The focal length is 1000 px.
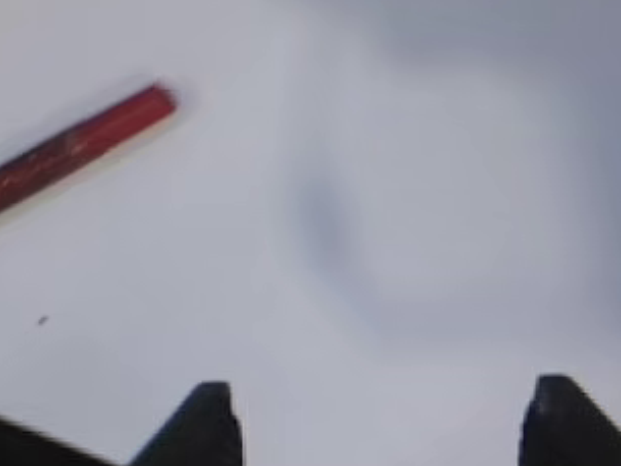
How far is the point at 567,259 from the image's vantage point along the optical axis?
33.2 centimetres

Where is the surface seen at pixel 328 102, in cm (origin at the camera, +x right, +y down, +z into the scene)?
(0.6, -4.4, 33.9)

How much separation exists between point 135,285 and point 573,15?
17.6 cm

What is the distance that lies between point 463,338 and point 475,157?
62 millimetres

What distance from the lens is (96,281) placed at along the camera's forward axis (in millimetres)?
358

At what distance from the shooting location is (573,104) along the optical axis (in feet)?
1.070

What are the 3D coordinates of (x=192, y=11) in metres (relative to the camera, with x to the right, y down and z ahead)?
(-0.040, -0.076, 0.342)

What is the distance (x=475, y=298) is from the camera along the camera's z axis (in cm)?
33.8

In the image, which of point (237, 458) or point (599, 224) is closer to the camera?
point (237, 458)

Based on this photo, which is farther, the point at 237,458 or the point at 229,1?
the point at 229,1

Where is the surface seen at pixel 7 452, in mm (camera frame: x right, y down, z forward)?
(-216, 157, 743)

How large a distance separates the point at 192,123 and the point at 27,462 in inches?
18.37

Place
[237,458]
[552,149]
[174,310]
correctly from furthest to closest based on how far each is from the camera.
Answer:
1. [174,310]
2. [552,149]
3. [237,458]

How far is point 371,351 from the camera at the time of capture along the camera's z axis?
34.6cm

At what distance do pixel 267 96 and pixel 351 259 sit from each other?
63 millimetres

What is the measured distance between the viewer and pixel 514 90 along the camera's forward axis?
0.329 metres

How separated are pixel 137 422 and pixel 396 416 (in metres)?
0.092

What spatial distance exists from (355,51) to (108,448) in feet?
0.540

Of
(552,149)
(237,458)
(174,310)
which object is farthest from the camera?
(174,310)

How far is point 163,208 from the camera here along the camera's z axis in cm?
35.2

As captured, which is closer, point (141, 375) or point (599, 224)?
point (599, 224)

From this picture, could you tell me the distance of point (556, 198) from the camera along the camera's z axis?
13.00 inches

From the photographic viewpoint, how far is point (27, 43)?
0.353 metres
